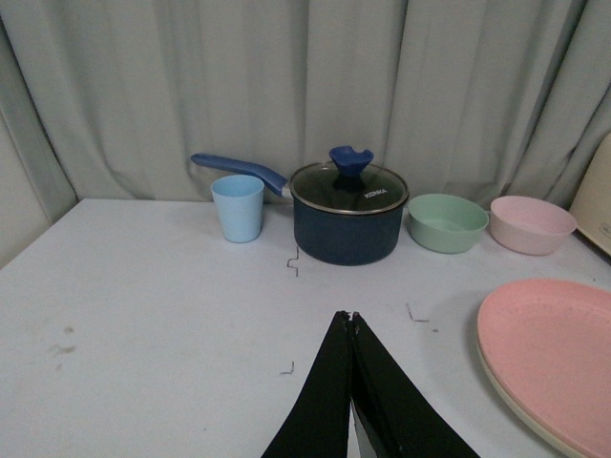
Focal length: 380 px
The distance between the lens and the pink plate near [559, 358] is 390 millimetres.
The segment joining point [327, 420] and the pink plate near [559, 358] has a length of 428 millimetres.
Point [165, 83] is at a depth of 534 millimetres.
